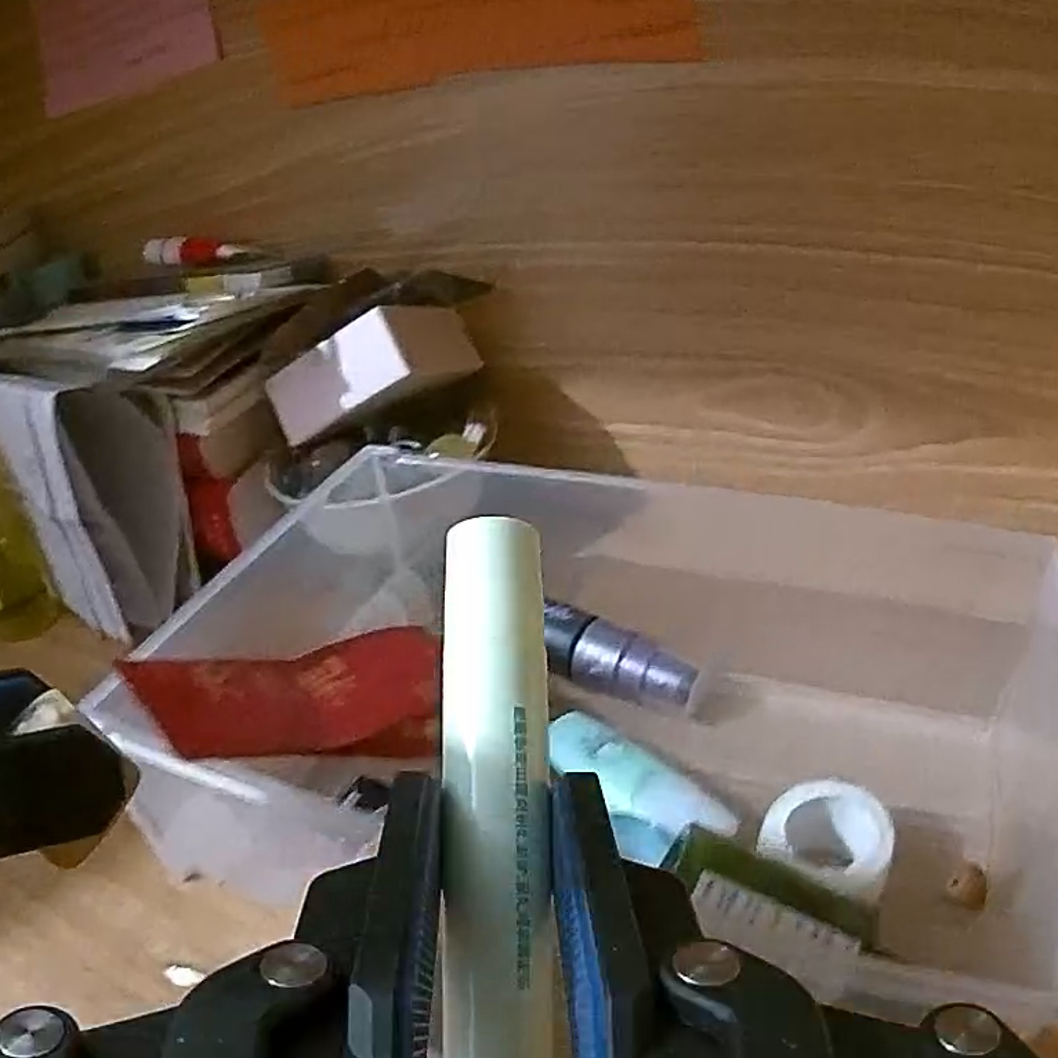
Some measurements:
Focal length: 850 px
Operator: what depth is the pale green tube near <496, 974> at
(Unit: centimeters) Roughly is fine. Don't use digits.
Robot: eleven centimetres
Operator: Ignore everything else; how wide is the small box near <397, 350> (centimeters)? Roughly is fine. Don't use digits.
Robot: four centimetres
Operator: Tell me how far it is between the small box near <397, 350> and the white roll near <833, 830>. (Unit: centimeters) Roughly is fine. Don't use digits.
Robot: twenty-five centimetres
